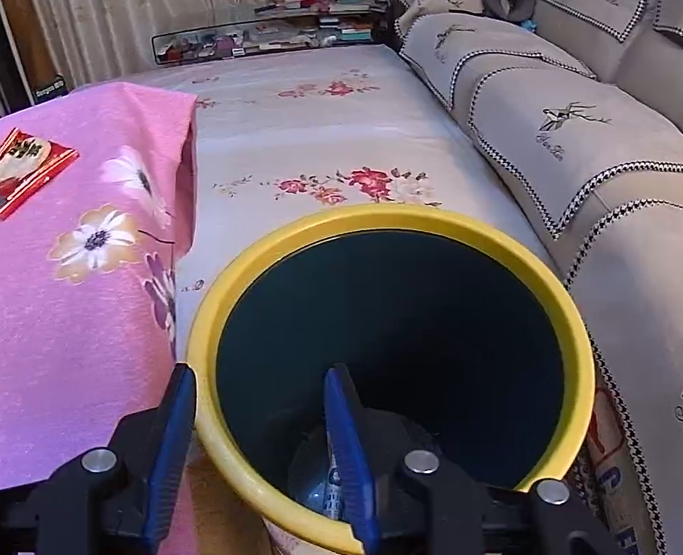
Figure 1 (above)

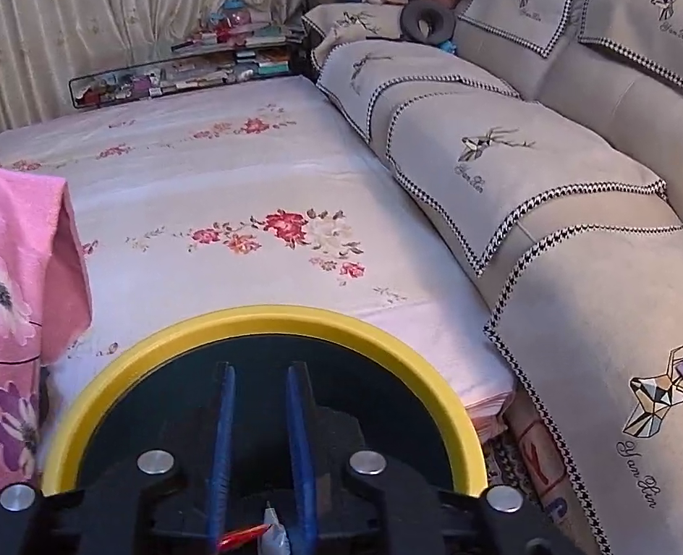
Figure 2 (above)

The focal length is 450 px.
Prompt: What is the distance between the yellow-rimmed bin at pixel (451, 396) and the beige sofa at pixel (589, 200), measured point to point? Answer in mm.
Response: 728 millimeters

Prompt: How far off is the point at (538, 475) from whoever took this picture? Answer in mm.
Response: 766 millimeters

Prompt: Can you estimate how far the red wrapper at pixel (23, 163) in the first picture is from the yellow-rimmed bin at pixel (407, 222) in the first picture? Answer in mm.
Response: 313 millimeters

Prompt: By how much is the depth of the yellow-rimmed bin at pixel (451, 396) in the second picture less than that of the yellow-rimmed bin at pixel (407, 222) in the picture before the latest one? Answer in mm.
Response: 77 millimeters

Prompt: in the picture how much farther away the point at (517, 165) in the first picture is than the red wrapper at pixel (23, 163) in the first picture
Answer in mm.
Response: 727 millimeters

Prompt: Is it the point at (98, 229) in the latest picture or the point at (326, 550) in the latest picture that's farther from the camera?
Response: The point at (98, 229) in the latest picture

